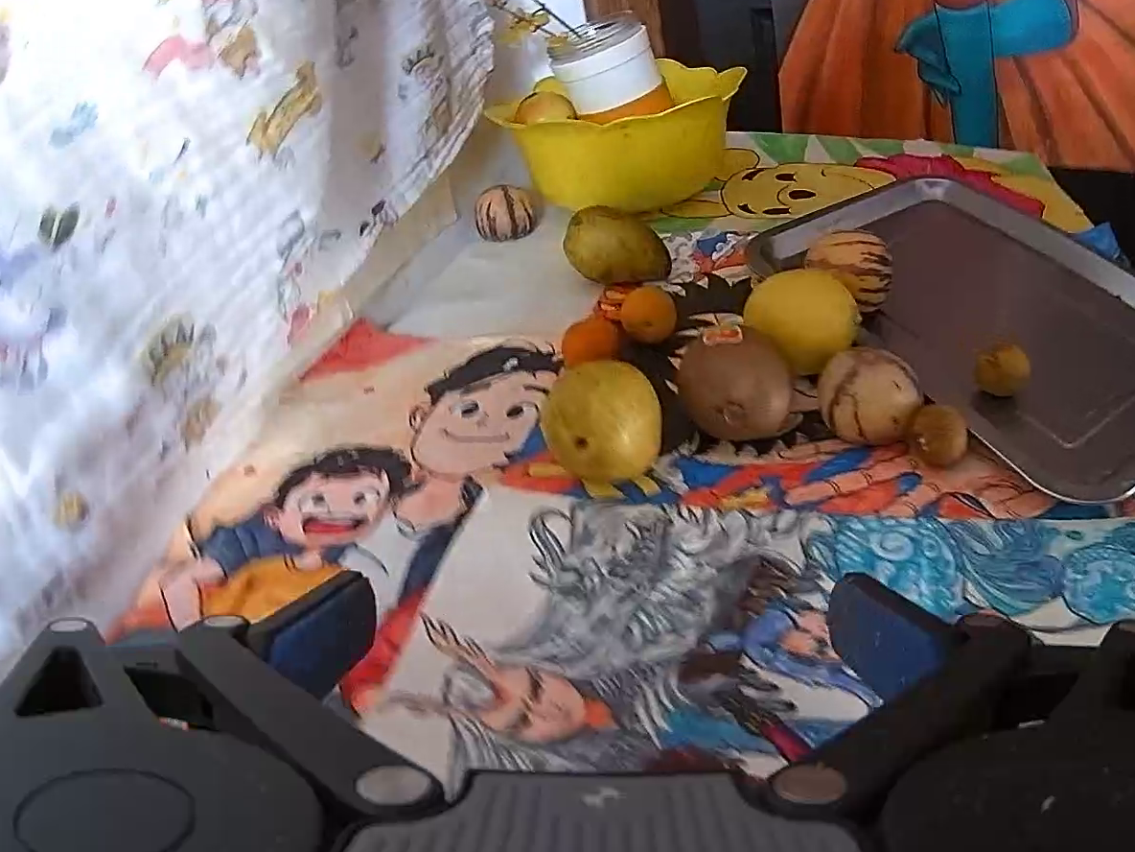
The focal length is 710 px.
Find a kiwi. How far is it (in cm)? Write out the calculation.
Pixel: (731, 374)
Opposite edges: (726, 328), (744, 440)
Size in the image = sqrt((744 - 726)^2 + (440 - 328)^2) = 113 px
Real size: about 5.2 cm
Depth = focal length * real size / size in the image = 710 * 5.2 / 113 = 32.7 cm
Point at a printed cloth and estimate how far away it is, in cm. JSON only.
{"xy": [162, 36], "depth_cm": 22.5}
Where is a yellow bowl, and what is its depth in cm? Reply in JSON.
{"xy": [636, 162], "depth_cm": 52.1}
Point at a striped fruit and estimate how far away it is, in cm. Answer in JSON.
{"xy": [848, 252], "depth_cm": 37.6}
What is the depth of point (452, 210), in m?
0.57
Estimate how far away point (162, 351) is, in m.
0.25
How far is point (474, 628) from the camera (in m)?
0.26
